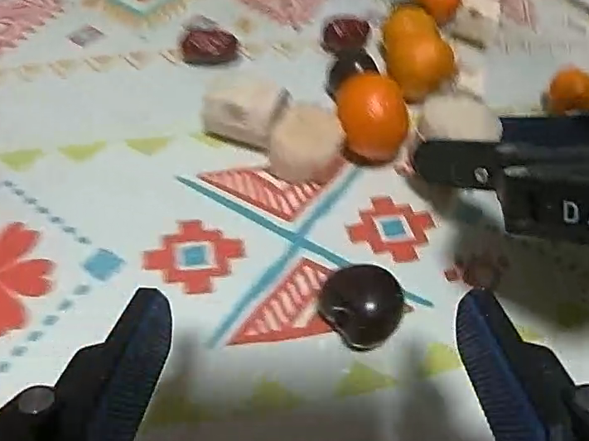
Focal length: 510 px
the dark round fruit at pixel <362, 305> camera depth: 6.0 in.
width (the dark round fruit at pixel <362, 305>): 1.1 in.
